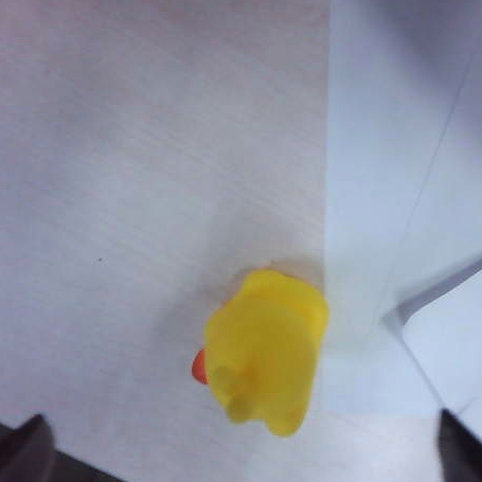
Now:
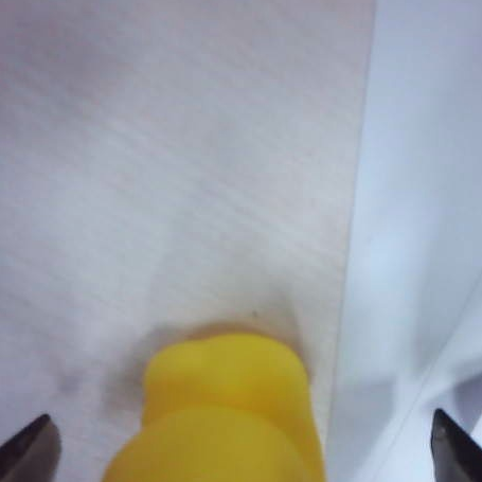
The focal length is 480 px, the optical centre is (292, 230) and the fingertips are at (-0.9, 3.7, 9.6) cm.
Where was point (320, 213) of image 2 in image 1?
[306, 198]
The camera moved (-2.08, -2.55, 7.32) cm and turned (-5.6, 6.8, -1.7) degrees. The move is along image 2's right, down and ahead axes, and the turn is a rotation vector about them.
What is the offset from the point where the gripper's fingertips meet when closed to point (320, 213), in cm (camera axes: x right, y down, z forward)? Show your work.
Match in image 1: (306, 198)
Lens distortion: small
With the camera's turn undone = (306, 198) rotated by (5.6, -6.8, 1.7) degrees = (250, 150)
Shift in x = 250 - 320 = -70 px
Pixels from centre = 250 - 292 = -42 px
Depth = (focal length · move right - pixels from centre · move ahead) / shift = (480 · (-2.08) - (-42) · 7.32) / (-70) = (-998.4 - (-307.44)) / (-70) = -690.96 / (-70) = 9.9 cm
Right of the camera = (x - centre x) · depth / focal length = (320 - 292) · 9.9 / 480 = 0.6 cm
Down from the camera = (y - centre y) · depth / focal length = (213 - 230) · 9.9 / 480 = -0.4 cm
From the fingertips = (right, down, depth) - fingertips = (0.6, -0.4, 9.9) - (-0.9, 3.7, 9.6) = (1.5, -4.1, 0.3) cm
Between the fingers? no
